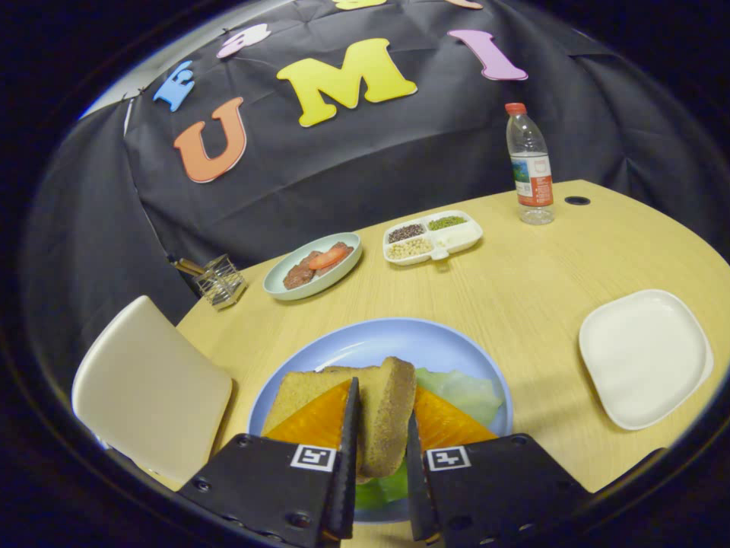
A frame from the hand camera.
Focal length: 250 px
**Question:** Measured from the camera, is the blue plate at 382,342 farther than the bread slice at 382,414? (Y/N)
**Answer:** Y

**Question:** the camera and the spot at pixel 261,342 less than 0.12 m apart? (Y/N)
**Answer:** N

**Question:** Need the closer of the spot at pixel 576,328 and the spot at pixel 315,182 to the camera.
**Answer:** The spot at pixel 576,328 is the nearer one.

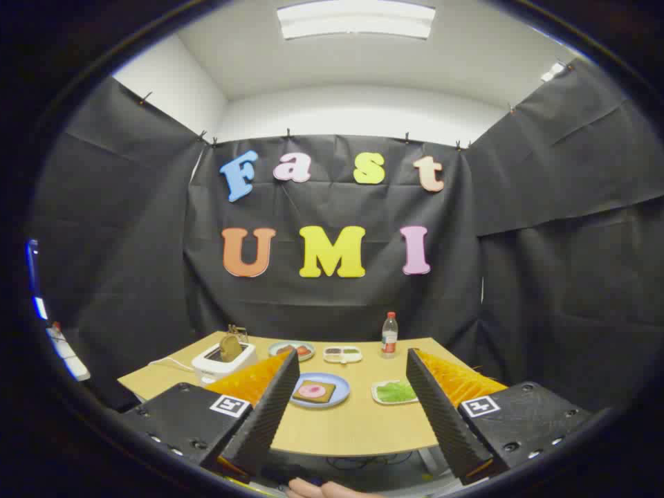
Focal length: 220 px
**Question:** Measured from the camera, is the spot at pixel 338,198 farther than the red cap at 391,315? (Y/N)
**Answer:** Y

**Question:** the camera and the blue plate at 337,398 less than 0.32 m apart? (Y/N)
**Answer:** N

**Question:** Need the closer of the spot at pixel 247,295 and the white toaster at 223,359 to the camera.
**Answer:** The white toaster at 223,359 is the nearer one.

